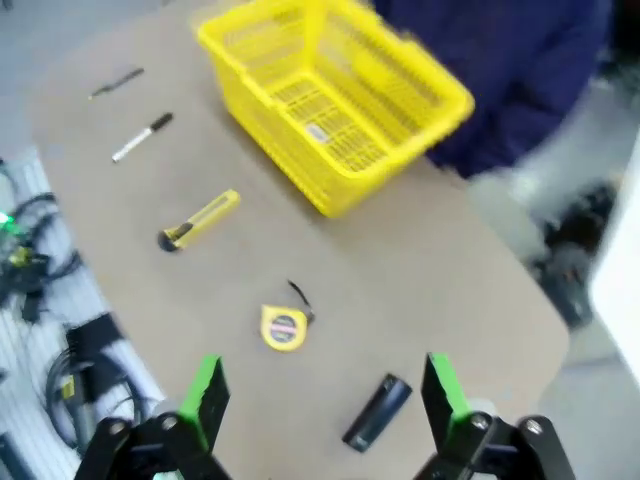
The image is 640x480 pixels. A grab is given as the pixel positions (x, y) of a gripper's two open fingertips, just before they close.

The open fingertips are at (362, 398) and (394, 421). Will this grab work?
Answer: Yes

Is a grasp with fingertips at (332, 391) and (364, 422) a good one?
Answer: No

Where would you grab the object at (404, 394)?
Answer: [[358, 399], [392, 426]]

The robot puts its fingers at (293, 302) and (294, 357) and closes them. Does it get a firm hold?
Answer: Yes

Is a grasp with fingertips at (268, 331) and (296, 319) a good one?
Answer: No

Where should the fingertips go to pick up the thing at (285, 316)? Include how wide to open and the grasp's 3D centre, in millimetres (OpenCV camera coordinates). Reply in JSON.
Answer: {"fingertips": [[255, 328], [311, 329]], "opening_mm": 80, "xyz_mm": [-52, 114, 503]}

